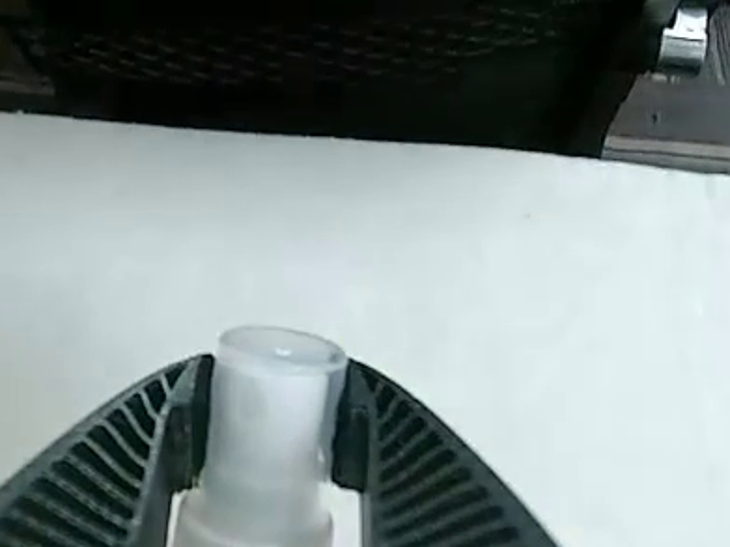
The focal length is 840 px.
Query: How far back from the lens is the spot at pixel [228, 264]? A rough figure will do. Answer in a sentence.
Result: Measured from the camera, the spot at pixel [228, 264] is 33 cm away.
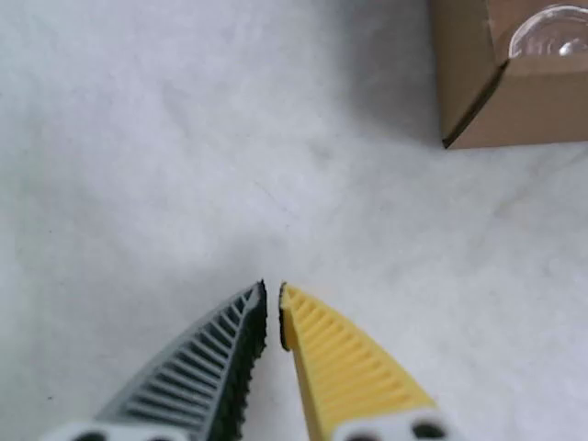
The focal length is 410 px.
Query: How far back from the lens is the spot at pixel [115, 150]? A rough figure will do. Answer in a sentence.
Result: Measured from the camera, the spot at pixel [115, 150] is 19 cm away.
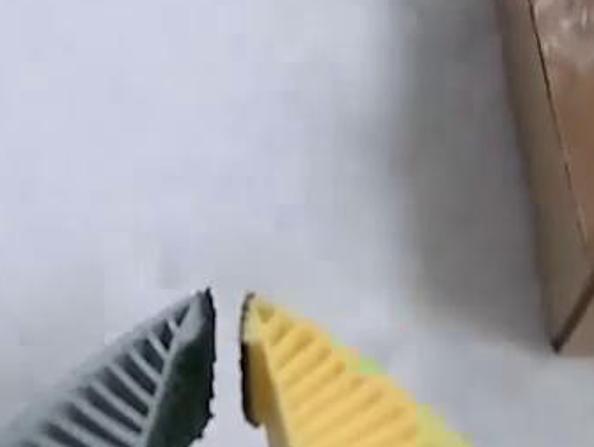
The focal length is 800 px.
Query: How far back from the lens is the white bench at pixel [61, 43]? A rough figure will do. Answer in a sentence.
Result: Measured from the camera, the white bench at pixel [61, 43] is 29 cm away.
